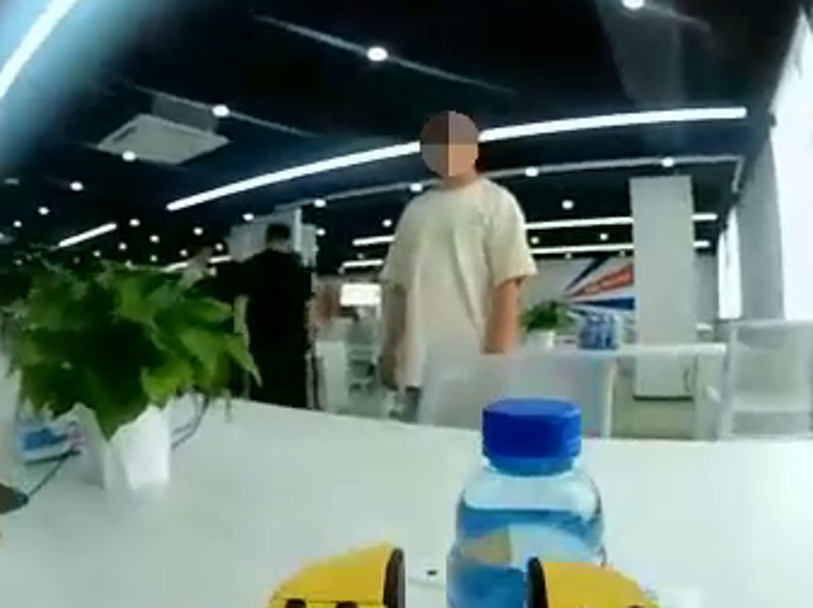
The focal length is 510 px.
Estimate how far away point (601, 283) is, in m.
5.319
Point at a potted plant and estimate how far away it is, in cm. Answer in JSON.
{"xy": [112, 341], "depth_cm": 51.7}
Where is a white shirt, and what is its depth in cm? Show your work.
Location: (459, 242)
Edges: (403, 291), (534, 267)
Apparent size = √((534 − 403)² + (291 − 267)²) = 133 px
True size ≈ 42.4 cm
Depth = focal length × true size / apparent size = 510 × 42.4 / 133 = 162.6 cm
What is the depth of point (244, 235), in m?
5.063
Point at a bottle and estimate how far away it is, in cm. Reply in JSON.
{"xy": [529, 507], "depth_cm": 17.9}
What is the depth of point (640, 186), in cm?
532.9
